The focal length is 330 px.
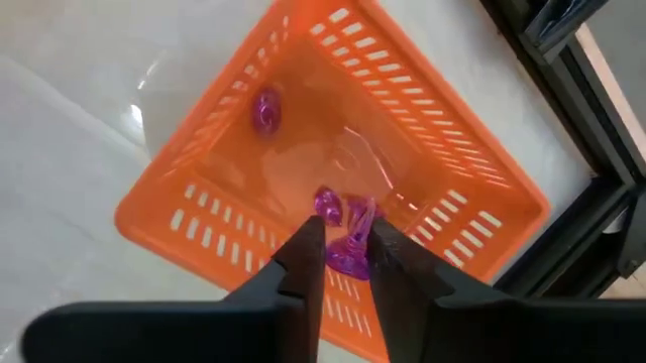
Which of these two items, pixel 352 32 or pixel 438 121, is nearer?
pixel 352 32

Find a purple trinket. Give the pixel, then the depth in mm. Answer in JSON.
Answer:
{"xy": [352, 242], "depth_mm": 193}

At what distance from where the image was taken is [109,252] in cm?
16.8

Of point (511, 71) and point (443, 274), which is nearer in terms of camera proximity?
point (443, 274)

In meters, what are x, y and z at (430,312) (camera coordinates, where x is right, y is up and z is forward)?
(0.021, -0.026, 0.063)

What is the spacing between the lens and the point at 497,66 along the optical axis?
0.618 ft

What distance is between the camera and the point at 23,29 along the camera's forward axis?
0.131 metres

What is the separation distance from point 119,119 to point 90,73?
22 millimetres

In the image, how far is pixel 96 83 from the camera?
0.143 m

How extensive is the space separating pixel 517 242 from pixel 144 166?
184mm

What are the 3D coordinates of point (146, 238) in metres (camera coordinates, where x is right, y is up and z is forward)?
(-0.060, -0.020, 0.112)

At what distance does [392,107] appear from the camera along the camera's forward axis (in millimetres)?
166

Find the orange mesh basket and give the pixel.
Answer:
(443, 165)

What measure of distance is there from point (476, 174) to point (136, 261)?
185 mm

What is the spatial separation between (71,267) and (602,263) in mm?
356

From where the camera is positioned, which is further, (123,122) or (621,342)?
(123,122)

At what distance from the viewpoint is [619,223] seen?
0.772ft

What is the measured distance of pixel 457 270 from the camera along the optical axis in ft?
0.233

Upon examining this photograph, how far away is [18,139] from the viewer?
143 mm
